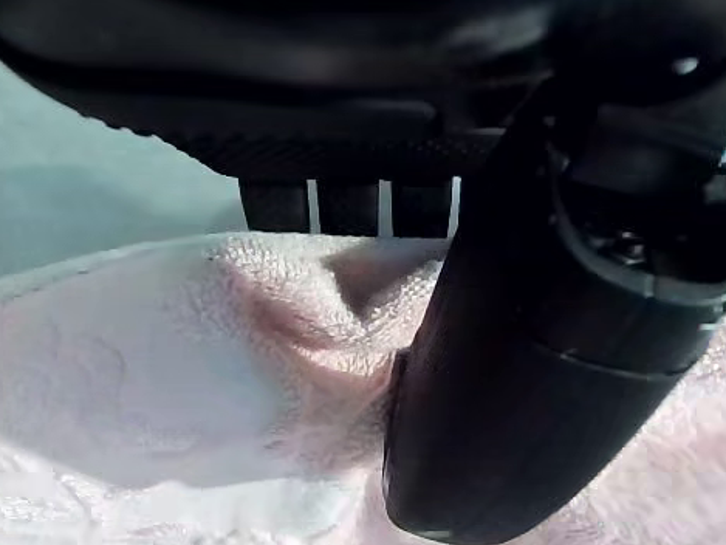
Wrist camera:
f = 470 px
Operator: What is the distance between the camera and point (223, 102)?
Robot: Around 0.066 meters
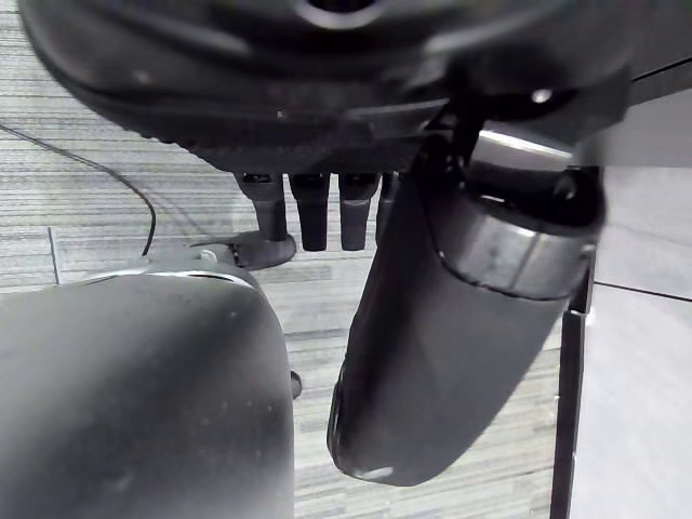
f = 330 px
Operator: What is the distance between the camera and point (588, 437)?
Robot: Around 0.805 meters
